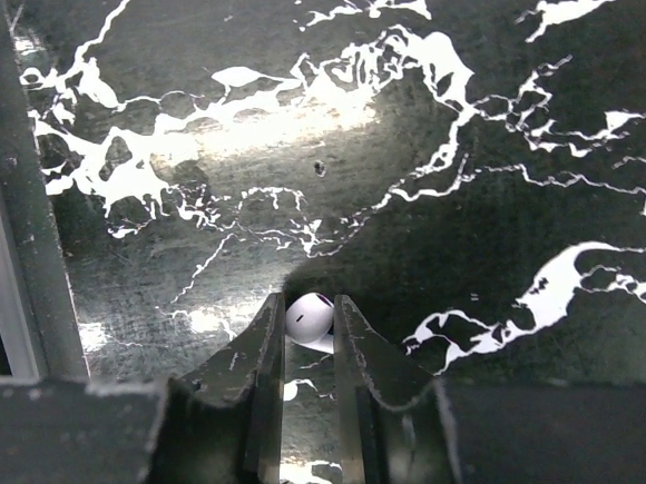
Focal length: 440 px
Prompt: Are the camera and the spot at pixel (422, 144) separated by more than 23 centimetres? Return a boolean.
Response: false

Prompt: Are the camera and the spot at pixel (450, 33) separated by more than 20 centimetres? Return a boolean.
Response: false

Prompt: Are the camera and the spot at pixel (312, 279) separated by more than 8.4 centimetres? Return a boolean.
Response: true

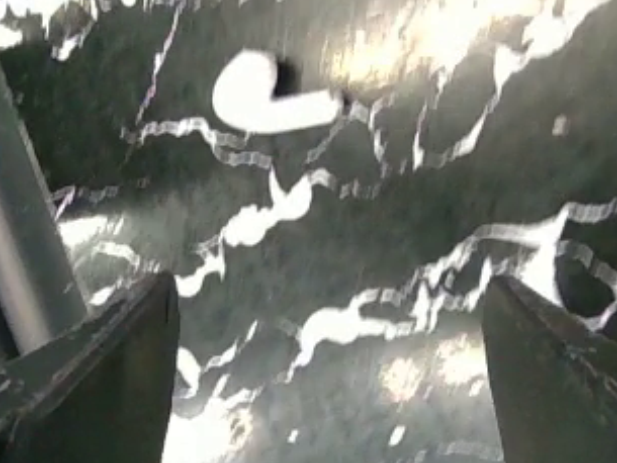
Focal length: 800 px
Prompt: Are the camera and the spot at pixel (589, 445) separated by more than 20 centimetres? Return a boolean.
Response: false

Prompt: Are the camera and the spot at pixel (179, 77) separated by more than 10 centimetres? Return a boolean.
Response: true

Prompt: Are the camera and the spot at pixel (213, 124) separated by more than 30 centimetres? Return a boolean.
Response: false

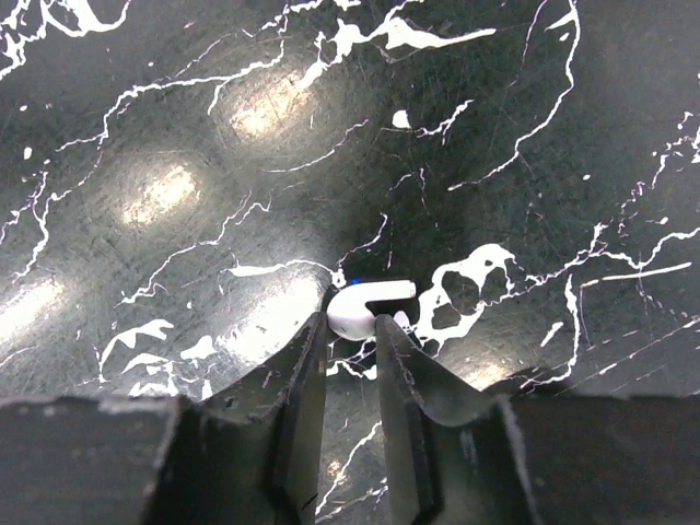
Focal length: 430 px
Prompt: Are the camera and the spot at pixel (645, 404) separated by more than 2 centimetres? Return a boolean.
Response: true

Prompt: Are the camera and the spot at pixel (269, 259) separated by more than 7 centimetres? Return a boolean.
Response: true

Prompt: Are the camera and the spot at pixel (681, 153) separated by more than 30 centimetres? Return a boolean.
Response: false

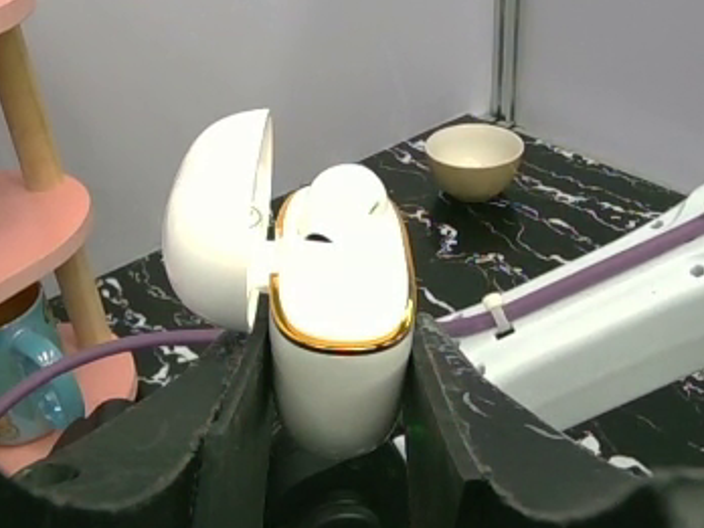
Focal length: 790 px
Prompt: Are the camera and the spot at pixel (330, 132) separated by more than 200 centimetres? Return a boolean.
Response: false

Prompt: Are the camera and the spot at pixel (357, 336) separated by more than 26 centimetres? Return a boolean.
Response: false

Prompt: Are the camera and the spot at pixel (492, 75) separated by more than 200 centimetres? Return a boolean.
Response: false

